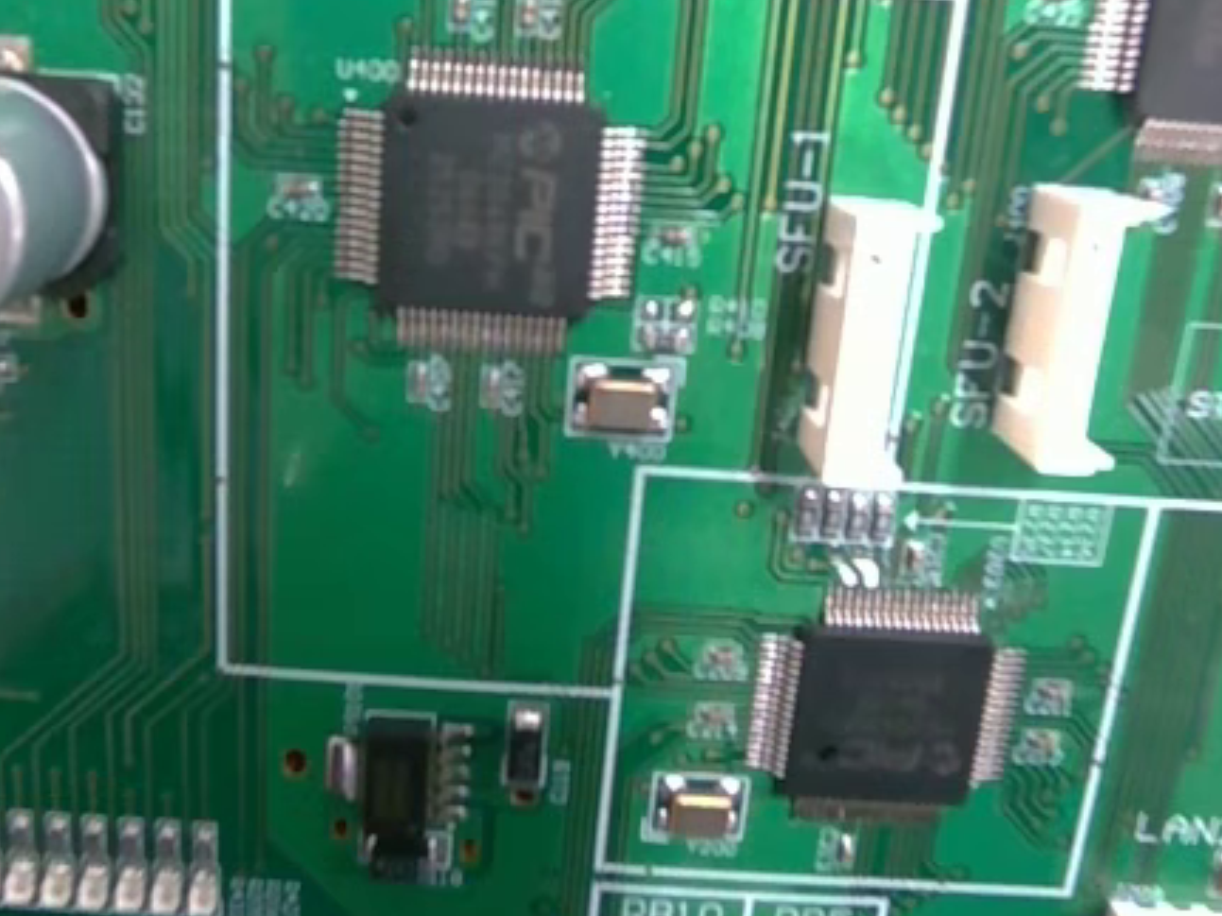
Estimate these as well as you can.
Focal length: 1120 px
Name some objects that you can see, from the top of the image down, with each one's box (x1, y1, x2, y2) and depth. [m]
- black square microchip: [377, 91, 607, 320]; 0.051 m
- white plastic connector: [992, 184, 1165, 476]; 0.050 m
- white plastic connector: [800, 199, 938, 491]; 0.049 m
- black square microchip: [785, 627, 995, 808]; 0.057 m
- small black chip: [360, 715, 434, 882]; 0.058 m

